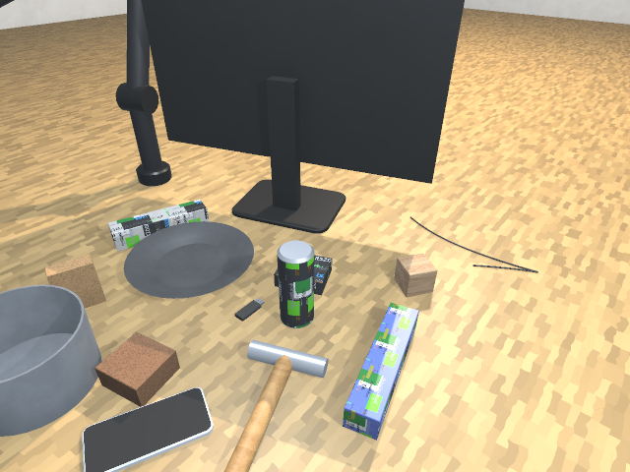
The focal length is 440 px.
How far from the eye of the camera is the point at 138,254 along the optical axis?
798 millimetres

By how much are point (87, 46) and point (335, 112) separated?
6.792ft

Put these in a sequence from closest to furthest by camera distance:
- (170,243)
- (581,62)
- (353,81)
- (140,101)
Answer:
(353,81) → (170,243) → (140,101) → (581,62)

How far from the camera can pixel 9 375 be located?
0.597 metres

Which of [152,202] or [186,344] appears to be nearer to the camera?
[186,344]

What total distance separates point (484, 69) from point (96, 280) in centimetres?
188.4

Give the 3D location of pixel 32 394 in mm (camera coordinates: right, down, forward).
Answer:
(-326, 184, 508)

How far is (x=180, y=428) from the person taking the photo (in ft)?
1.739

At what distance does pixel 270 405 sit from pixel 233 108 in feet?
1.946

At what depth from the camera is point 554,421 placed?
0.550m

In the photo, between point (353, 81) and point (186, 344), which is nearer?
point (186, 344)

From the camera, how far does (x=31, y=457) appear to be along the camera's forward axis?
508 mm

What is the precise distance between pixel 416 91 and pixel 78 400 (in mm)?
686

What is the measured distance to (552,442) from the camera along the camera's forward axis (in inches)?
20.79

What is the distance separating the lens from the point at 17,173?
1098mm

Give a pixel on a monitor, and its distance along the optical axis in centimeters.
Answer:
(306,89), 81.5 centimeters

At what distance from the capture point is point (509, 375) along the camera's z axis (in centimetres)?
60.8

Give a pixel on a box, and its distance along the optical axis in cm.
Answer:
(380, 372), 56.2 cm

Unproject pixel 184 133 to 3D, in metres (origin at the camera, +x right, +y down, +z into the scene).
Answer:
(-0.287, -0.226, 0.966)
